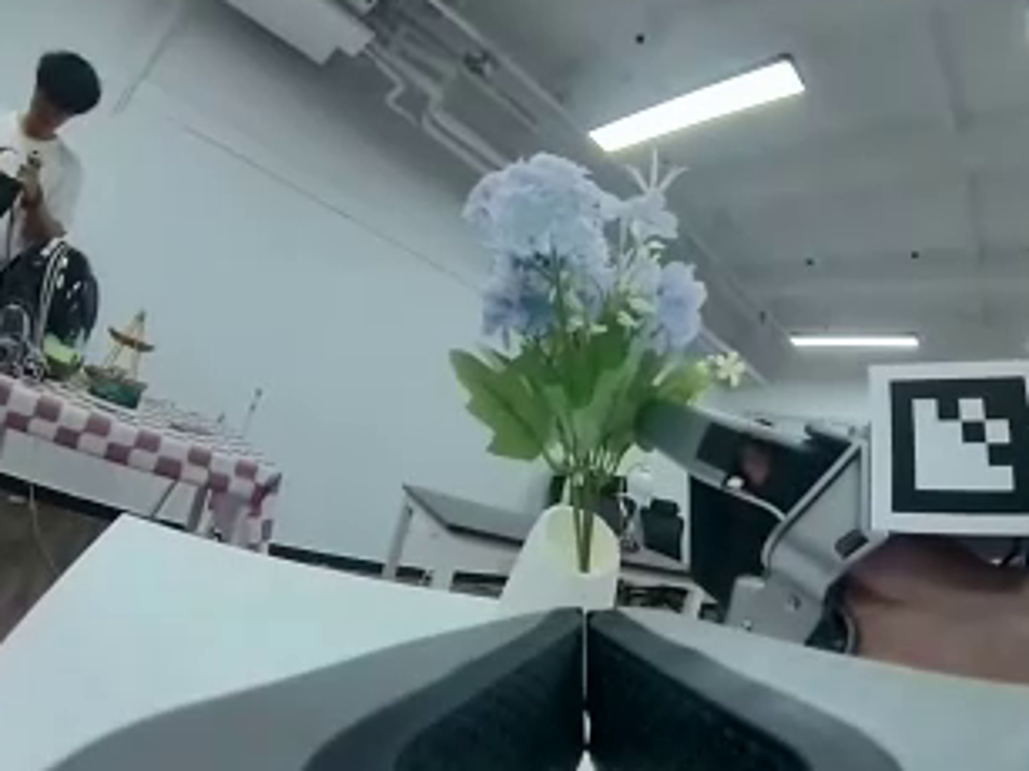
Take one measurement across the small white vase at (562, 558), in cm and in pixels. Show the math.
Physical size ≈ 5.7 cm
Opposite edges: (517, 558), (618, 558)
Apparent size = 618 - 517 = 101 px
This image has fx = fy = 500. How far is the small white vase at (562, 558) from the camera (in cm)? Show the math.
Depth = focal length · physical size / apparent size = 500 · 5.7 / 101 = 28.2 cm
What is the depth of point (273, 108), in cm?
242.8
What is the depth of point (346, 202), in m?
2.818
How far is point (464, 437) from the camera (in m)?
3.535
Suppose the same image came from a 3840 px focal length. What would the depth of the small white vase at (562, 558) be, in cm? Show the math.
Depth = focal length · physical size / apparent size = 3840 · 5.7 / 101 = 216.7 cm
